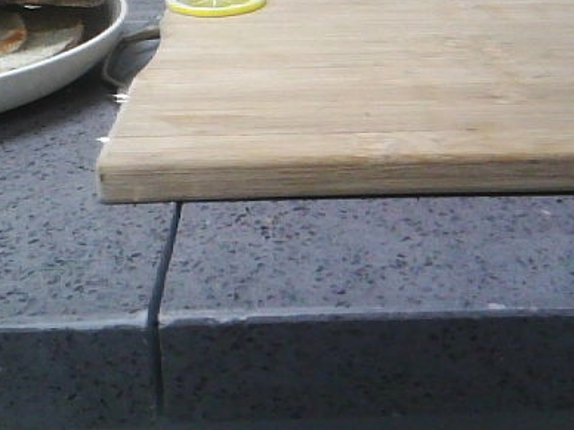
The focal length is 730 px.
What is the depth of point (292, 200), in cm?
25.9
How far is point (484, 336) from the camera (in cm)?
21.1
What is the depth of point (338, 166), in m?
0.255
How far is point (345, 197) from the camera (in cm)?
25.9
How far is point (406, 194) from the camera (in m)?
0.260
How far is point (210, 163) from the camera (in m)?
0.255
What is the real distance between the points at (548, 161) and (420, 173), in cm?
4.6
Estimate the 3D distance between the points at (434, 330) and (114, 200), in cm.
11.8
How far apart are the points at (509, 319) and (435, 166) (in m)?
0.063
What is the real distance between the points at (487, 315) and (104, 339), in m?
0.109
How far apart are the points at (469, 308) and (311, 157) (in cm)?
7.7
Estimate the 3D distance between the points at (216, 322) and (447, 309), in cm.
6.6
